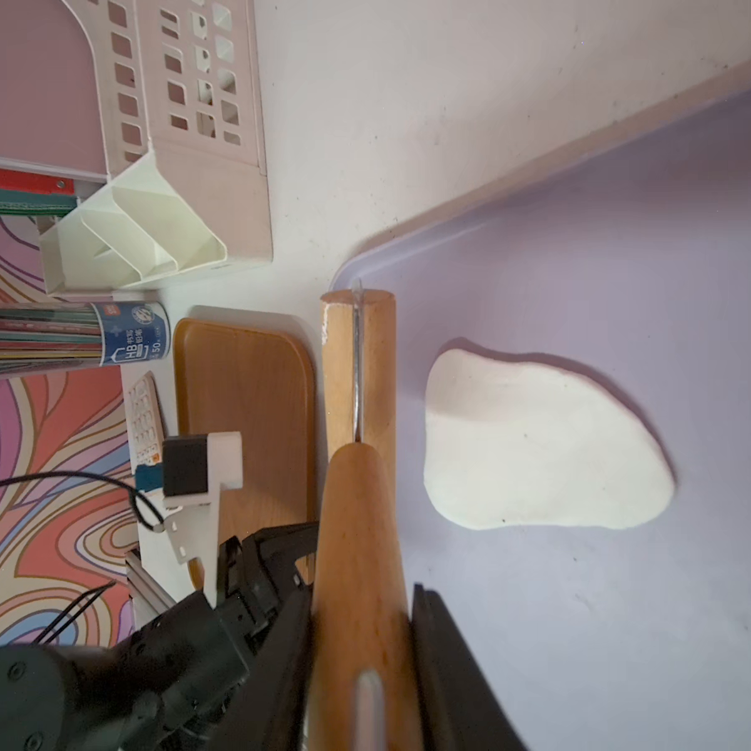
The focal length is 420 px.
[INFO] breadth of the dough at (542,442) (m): 0.078
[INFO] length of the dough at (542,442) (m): 0.121
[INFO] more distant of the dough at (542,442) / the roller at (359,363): dough
